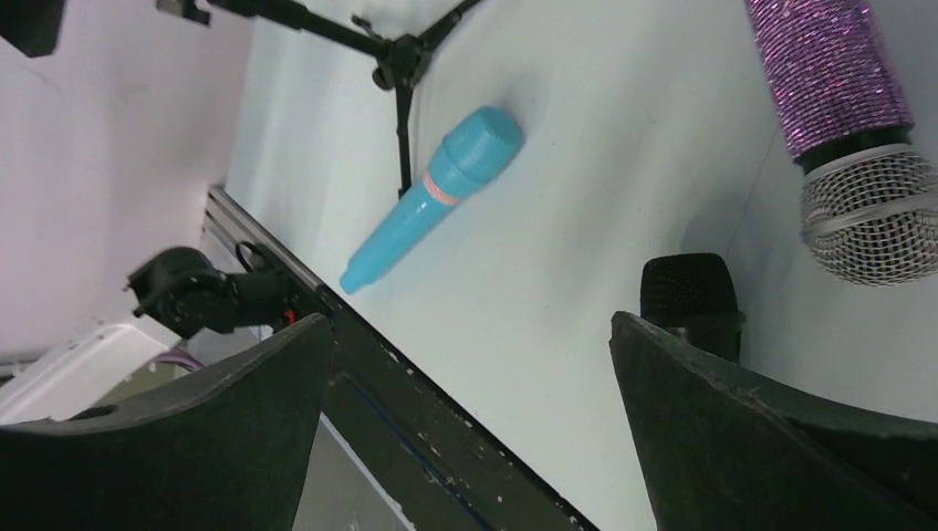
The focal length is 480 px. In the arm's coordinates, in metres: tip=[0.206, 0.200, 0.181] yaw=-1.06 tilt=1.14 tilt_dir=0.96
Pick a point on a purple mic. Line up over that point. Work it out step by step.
Purple mic: at (871, 179)
Spot straight below the gripper: (674, 313)
Error right in the picture ≈ 0.092 m
Error up in the picture ≈ 0.052 m
Picture right, in the arm's axes = (cos(yaw), sin(yaw)) = (cos(-1.06), sin(-1.06)) = (0.489, -0.872)
Picture up, in the arm's axes = (-sin(yaw), cos(yaw)) = (0.872, 0.489)
Move = error right × picture right + error up × picture up = 0.092 × (0.489, -0.872) + 0.052 × (0.872, 0.489) = (0.090, -0.055) m
Target = tip + move = (0.206, 0.200) + (0.090, -0.055) = (0.296, 0.145) m
Distance to move = √(0.090² + (-0.055)²) = 0.105 m
Lined up already (within 0.02 m)? 0.105 ≥ 0.02, so no
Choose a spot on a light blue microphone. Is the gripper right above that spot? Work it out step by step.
Light blue microphone: at (477, 149)
Spot straight below the gripper: (674, 313)
Error right in the picture ≈ -0.108 m
Error up in the picture ≈ 0.108 m
Picture right, in the arm's axes = (cos(yaw), sin(yaw)) = (cos(-1.06), sin(-1.06)) = (0.489, -0.872)
Picture up, in the arm's axes = (-sin(yaw), cos(yaw)) = (0.872, 0.489)
Move = error right × picture right + error up × picture up = -0.108 × (0.489, -0.872) + 0.108 × (0.872, 0.489) = (0.041, 0.147) m
Target = tip + move = (0.206, 0.200) + (0.041, 0.147) = (0.247, 0.347) m
Distance to move = √(0.041² + 0.147²) = 0.153 m
Lined up (within 0.02 m)? 0.153 ≥ 0.02, so no
